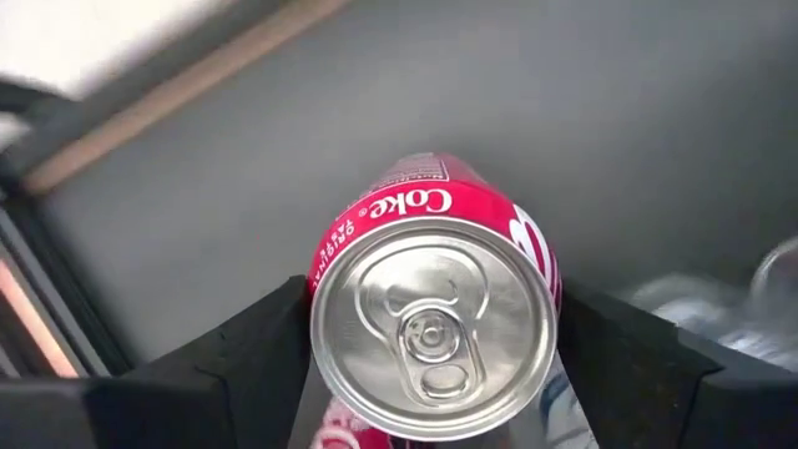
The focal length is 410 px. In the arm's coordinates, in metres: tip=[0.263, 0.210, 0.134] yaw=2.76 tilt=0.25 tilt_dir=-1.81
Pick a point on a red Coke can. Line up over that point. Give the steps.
Red Coke can: at (429, 327)
Going straight down, the gripper lands at: (439, 299)
Error right in the image ≈ -0.003 m
Error up in the image ≈ 0.000 m
Image right, in the arm's axes = (cos(yaw), sin(yaw)) = (cos(2.76), sin(2.76)) = (-0.928, 0.372)
Image up, in the arm's axes = (-sin(yaw), cos(yaw)) = (-0.372, -0.928)
Move = error right · image right + error up · image up = -0.003 · (-0.928, 0.372) + 0.000 · (-0.372, -0.928) = (0.003, -0.001) m
Target = tip + move = (0.263, 0.210) + (0.003, -0.001) = (0.266, 0.209) m
Length of the move = √(0.003² + (-0.001)²) = 0.003 m
Already lined up (within 0.02 m)? 0.003 < 0.02, so yes
